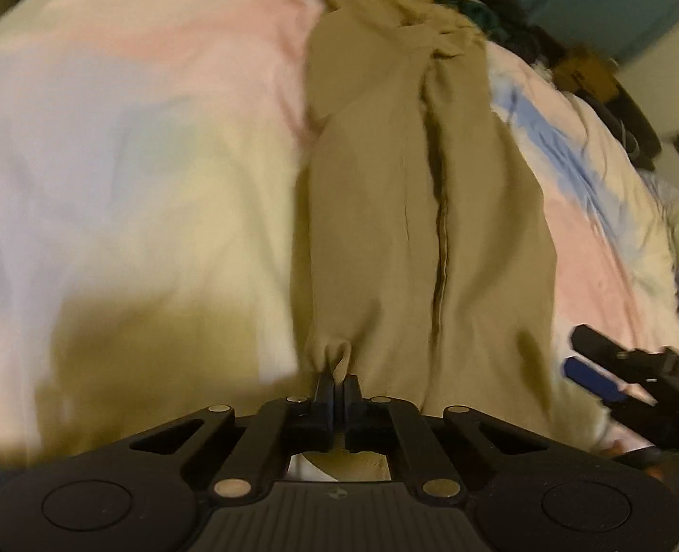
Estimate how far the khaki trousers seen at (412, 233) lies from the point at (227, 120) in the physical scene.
0.128 metres
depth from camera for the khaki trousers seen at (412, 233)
0.207 metres
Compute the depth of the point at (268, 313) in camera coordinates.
0.157 metres
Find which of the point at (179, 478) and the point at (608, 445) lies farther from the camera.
the point at (608, 445)
